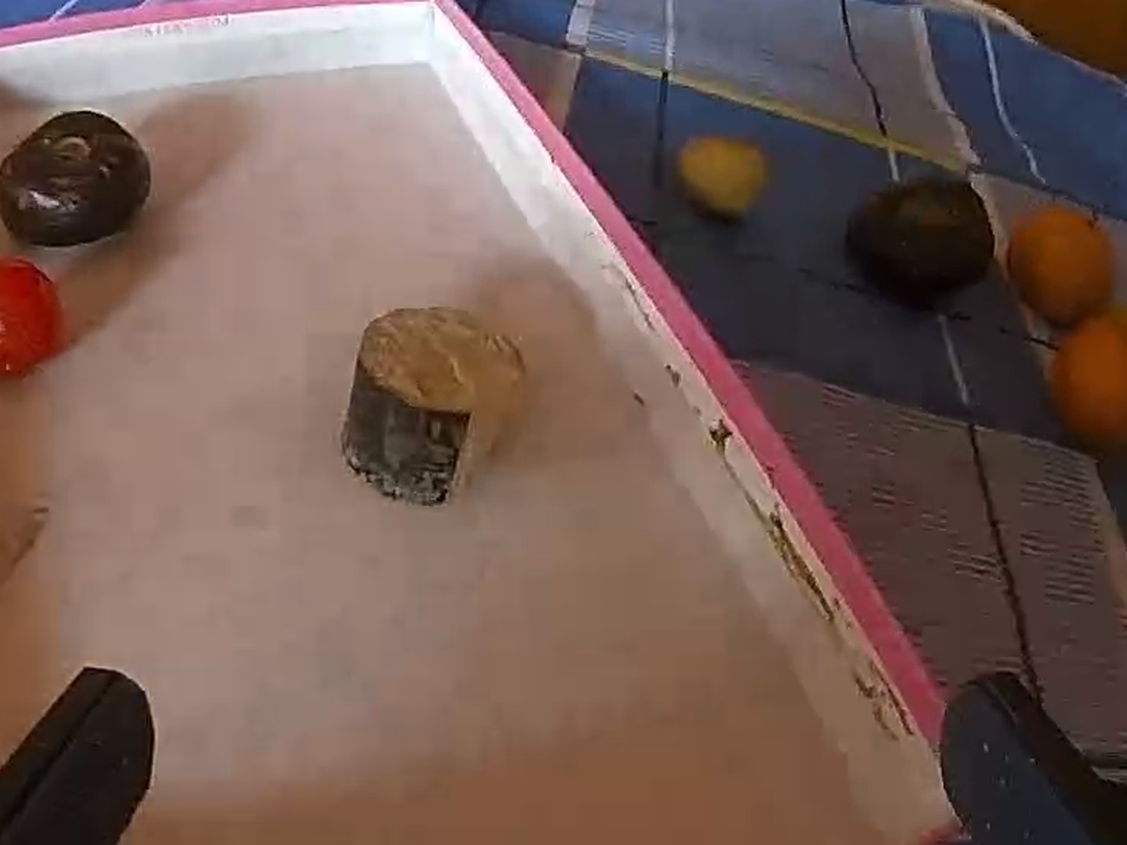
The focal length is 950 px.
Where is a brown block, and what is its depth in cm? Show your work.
Location: (432, 403)
Endpoints: (362, 478), (476, 319)
Apparent size = sqrt((476 - 362)^2 + (478 - 319)^2) = 196 px
Physical size: about 3.9 cm
Distance from the camera = focal length * physical size / apparent size = 950 * 3.9 / 196 = 18.9 cm
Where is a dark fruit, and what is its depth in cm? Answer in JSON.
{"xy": [70, 179], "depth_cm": 21.4}
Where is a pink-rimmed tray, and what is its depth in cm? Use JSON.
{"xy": [706, 387], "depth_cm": 19.3}
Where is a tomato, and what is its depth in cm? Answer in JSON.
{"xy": [8, 313], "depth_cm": 18.5}
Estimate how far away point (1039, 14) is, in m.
0.52
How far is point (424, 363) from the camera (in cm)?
18.2
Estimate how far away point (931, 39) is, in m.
0.44
